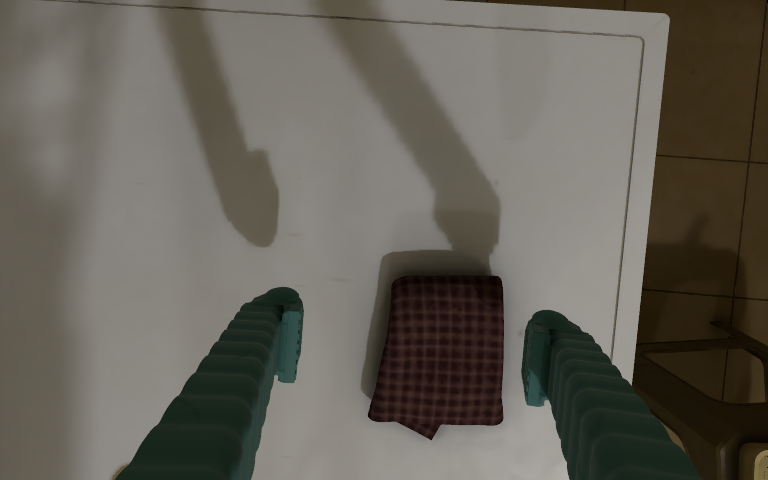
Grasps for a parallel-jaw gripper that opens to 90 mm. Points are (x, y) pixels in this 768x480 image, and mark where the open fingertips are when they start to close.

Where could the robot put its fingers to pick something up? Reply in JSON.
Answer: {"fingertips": [[383, 320], [505, 334]]}

